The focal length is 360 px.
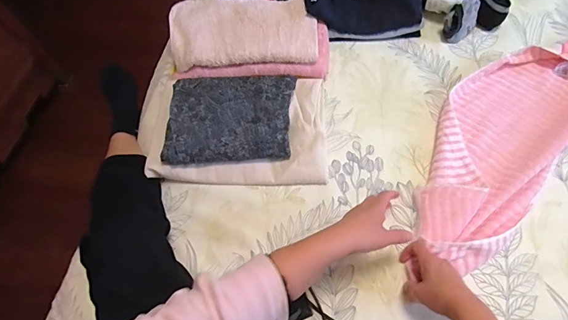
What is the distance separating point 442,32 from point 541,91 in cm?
23.7

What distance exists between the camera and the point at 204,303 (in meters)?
0.375

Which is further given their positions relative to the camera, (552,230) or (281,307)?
(552,230)

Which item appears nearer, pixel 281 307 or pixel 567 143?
pixel 281 307

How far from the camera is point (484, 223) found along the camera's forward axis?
1.885ft

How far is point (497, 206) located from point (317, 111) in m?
0.361

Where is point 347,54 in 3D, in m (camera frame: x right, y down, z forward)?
(0.145, -0.239, 0.807)

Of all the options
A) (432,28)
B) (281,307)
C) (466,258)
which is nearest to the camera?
(281,307)

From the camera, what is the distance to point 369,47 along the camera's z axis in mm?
808

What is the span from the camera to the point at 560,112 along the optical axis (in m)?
0.660

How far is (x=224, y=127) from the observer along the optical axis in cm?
65.5

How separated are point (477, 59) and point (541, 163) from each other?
0.273 m

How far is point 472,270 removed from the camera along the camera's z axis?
55.2 centimetres

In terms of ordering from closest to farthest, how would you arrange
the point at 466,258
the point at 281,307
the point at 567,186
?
the point at 281,307
the point at 466,258
the point at 567,186

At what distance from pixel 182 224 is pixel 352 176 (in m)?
0.316

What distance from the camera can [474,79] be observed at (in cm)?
71.9

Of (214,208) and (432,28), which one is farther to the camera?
(432,28)

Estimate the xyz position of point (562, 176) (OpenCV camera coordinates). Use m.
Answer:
(0.489, 0.028, 0.613)

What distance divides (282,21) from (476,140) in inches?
18.58

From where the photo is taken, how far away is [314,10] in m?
0.799

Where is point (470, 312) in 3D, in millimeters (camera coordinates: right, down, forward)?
(216, 177, 412)

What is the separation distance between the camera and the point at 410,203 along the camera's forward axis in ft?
2.034

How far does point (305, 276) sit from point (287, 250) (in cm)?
3.6
